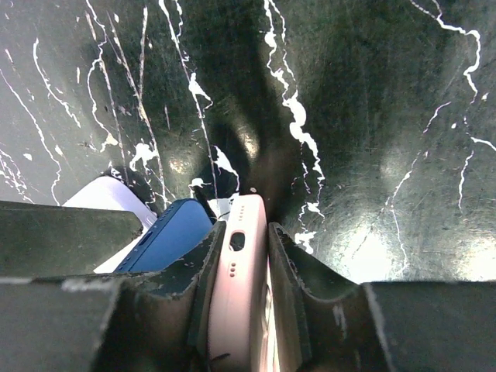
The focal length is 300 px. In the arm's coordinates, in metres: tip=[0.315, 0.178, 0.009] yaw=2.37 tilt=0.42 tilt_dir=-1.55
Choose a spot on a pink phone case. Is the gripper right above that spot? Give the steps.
Pink phone case: pixel (236, 319)
Where the gripper would land: (250, 222)
Error right in the picture ≈ 0.017 m (measured parallel to the ground, though from here the point appears left of the landing spot)
Error up in the picture ≈ 0.022 m (measured parallel to the ground, though from here the point appears below the landing spot)
Picture right, in the arm's axes = (cos(yaw), sin(yaw)) = (cos(2.37), sin(2.37)) = (-0.717, 0.697)
Picture up, in the arm's axes = (-sin(yaw), cos(yaw)) = (-0.697, -0.717)
Move = error right × picture right + error up × picture up = 0.017 × (-0.717, 0.697) + 0.022 × (-0.697, -0.717) = (-0.028, -0.004) m
New position = tip + move = (0.315, 0.178) + (-0.028, -0.004) = (0.287, 0.174) m
Length of the move = √((-0.028)² + (-0.004)²) = 0.028 m
Lined up (within 0.02 m)? 0.028 ≥ 0.02, so no
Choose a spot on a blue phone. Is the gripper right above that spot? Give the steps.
Blue phone: pixel (184, 224)
Where the gripper would land: (250, 222)
Error right in the picture ≈ -0.024 m
Error up in the picture ≈ 0.010 m
Picture right, in the arm's axes = (cos(yaw), sin(yaw)) = (cos(2.37), sin(2.37)) = (-0.717, 0.697)
Picture up, in the arm's axes = (-sin(yaw), cos(yaw)) = (-0.697, -0.717)
Move = error right × picture right + error up × picture up = -0.024 × (-0.717, 0.697) + 0.010 × (-0.697, -0.717) = (0.010, -0.024) m
New position = tip + move = (0.315, 0.178) + (0.010, -0.024) = (0.325, 0.154) m
Length of the move = √(0.010² + (-0.024)²) = 0.026 m
Lined up (within 0.02 m)? 0.026 ≥ 0.02, so no
